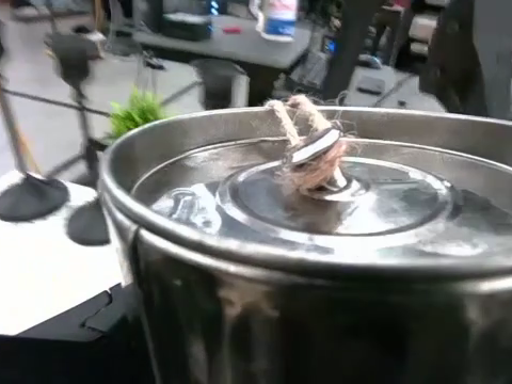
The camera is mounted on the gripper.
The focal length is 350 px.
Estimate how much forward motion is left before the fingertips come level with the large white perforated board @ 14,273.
Close to 13.8 centimetres.

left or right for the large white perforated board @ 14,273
It's left for the large white perforated board @ 14,273.

